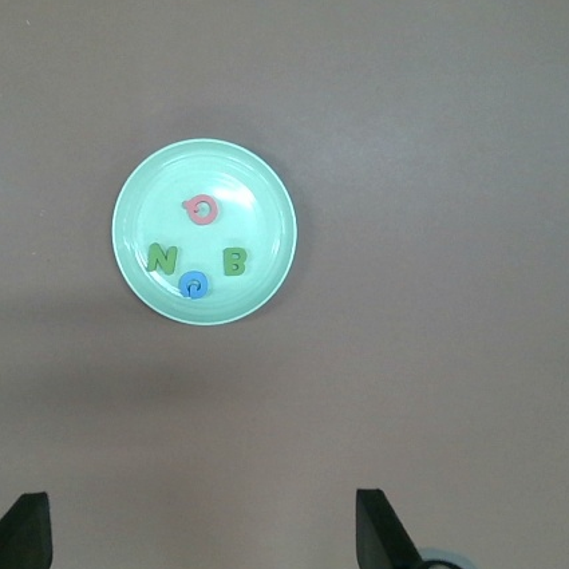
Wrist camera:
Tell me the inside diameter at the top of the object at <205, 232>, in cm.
18.6 centimeters
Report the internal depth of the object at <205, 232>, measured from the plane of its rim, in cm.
2.0 centimeters
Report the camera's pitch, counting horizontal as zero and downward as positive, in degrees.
82°
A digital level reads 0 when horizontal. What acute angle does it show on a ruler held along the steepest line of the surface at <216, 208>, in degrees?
1°
